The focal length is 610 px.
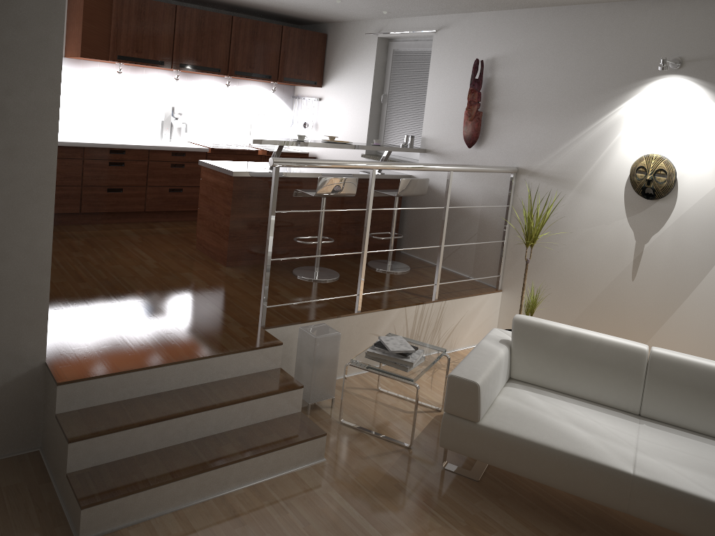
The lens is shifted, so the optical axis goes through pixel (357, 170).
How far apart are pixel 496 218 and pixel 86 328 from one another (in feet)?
10.8

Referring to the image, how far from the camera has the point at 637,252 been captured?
13.9 ft

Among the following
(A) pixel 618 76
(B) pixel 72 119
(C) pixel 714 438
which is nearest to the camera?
(C) pixel 714 438

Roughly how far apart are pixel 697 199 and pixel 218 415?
10.5 ft

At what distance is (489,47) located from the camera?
17.5ft

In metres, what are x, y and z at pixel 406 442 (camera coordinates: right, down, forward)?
(0.27, 1.54, 3.46)

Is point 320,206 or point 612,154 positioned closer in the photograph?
point 612,154

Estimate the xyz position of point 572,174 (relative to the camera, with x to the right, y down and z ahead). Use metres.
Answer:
(1.64, 0.04, 4.67)

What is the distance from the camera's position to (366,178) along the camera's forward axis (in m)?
5.72

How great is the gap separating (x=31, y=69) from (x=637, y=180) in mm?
3743

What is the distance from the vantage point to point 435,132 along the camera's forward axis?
5821 mm

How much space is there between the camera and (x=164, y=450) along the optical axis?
2.89m

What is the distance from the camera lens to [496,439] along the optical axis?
2957 millimetres

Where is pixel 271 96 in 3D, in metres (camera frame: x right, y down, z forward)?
(-1.07, -0.92, 7.63)

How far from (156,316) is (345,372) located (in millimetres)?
1211

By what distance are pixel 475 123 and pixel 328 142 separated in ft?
4.25

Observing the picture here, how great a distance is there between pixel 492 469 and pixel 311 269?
227 centimetres

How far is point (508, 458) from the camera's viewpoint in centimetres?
293

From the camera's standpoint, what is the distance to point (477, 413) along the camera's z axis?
3.00m

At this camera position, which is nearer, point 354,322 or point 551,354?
point 551,354

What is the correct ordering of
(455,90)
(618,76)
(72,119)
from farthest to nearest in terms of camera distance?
(72,119), (455,90), (618,76)

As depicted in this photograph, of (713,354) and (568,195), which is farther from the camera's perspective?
(568,195)

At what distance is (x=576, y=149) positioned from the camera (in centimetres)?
464
